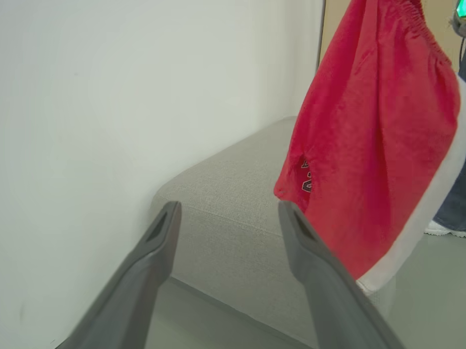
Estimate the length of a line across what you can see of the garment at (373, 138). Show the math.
Real size ≈ 16.5 cm
Opposite edges: (301, 108), (458, 174)
Size in pixels = √((458 - 301)² + (174 - 108)²) = 170 px
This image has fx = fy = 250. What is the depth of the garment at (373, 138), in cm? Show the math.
Distance from the camera = focal length · real size / size in pixels = 250 · 16.5 / 170 = 24.3 cm
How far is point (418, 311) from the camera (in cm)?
61.6
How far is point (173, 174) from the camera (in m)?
0.705
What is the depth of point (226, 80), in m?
0.804
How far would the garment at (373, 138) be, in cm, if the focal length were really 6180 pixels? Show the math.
Distance from the camera = focal length · real size / size in pixels = 6180 · 16.5 / 170 = 599.8 cm
